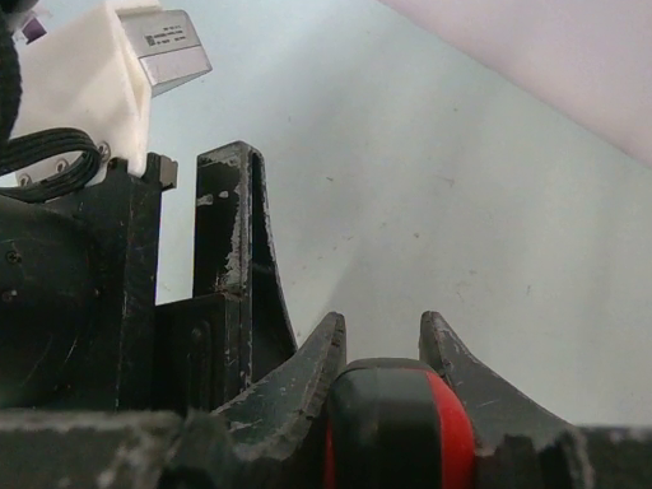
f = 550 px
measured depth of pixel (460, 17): 56.4 cm
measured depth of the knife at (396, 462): 6.8 cm
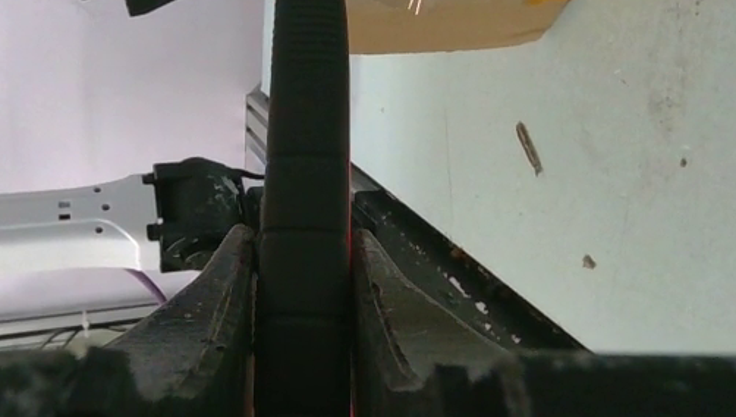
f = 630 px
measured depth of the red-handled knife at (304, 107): 12.0 cm
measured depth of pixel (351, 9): 22.5 cm
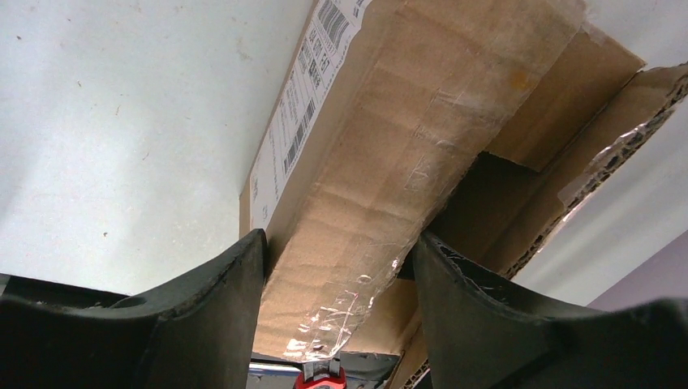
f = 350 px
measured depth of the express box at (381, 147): 10.8 cm
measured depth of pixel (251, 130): 22.2 cm
